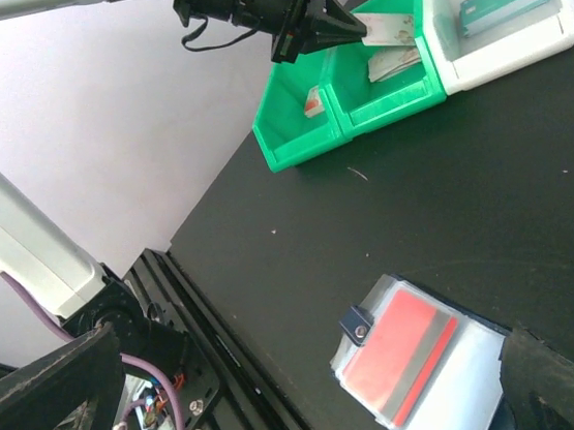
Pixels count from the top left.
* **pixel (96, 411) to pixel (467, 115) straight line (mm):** 406
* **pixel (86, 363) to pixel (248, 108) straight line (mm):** 741
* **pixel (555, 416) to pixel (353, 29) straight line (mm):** 446
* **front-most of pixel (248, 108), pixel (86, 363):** pixel (86, 363)
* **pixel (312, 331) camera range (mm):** 385
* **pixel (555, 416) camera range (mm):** 77
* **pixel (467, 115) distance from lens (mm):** 396
